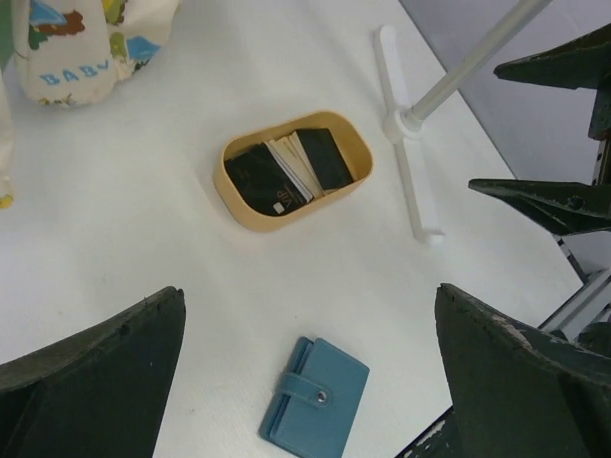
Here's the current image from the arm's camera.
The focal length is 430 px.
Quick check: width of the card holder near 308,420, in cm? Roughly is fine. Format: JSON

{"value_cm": 8}

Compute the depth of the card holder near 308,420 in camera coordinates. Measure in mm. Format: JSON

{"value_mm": 392}

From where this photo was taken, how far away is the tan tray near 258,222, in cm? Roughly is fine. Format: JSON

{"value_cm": 44}

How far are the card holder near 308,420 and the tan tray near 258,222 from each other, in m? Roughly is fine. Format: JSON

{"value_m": 0.19}

